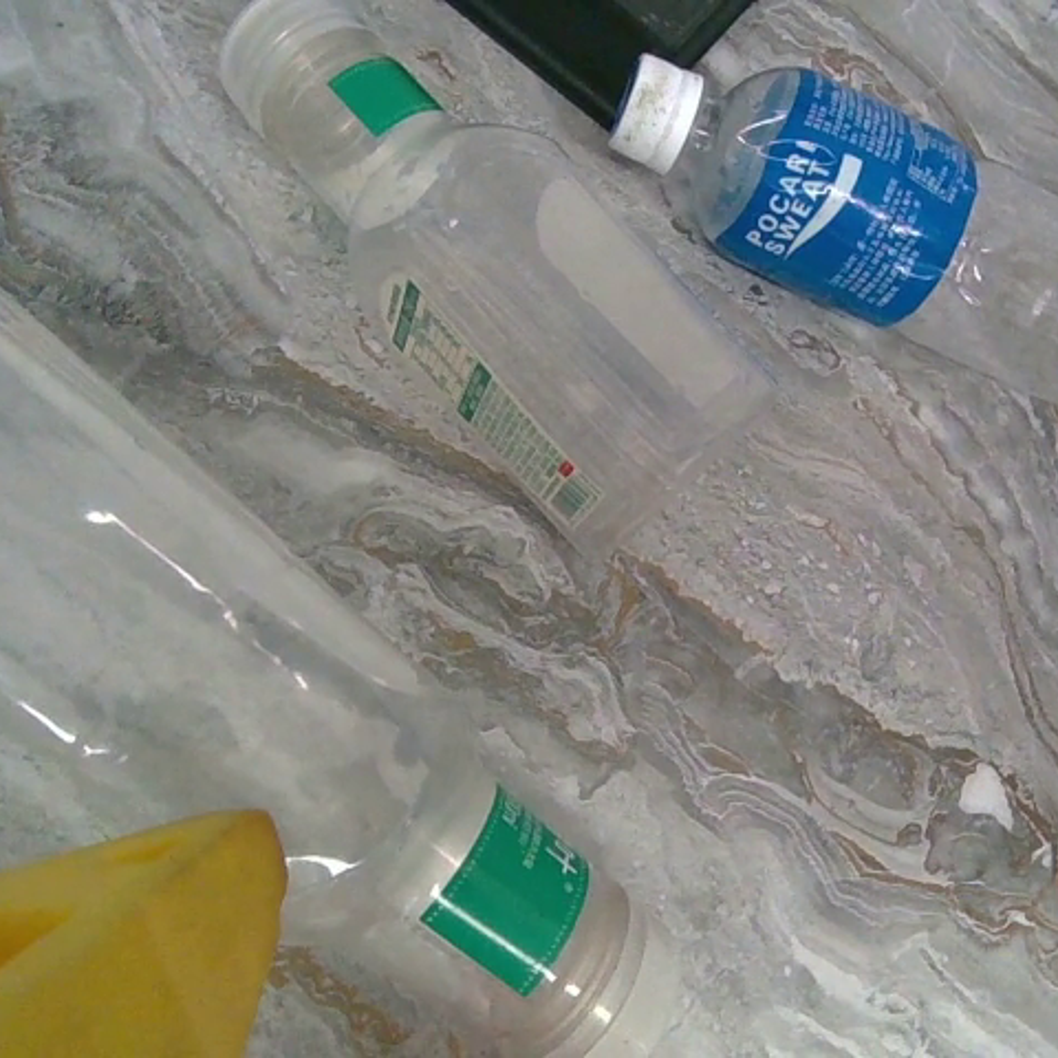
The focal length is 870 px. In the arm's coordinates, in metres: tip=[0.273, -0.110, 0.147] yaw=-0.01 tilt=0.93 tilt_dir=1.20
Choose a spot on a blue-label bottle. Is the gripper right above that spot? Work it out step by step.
Blue-label bottle: at (845, 199)
Spot straight below the gripper: (479, 871)
Error right in the image ~ 0.093 m
Error up in the image ~ 0.191 m
Image right, in the arm's axes = (cos(yaw), sin(yaw)) = (cos(-0.01), sin(-0.01)) = (1.000, -0.010)
Image up, in the arm's axes = (-sin(yaw), cos(yaw)) = (0.010, 1.000)
Move = error right * image right + error up * image up = 0.093 * (1.000, -0.010) + 0.191 * (0.010, 1.000) = (0.095, 0.190) m
Goal = tip + move = (0.273, -0.110) + (0.095, 0.190) = (0.368, 0.080) m
Distance to move = sqrt(0.095**2 + 0.190**2) = 0.212 m
Lined up (within 0.02 m)? 0.212 >= 0.02, so no
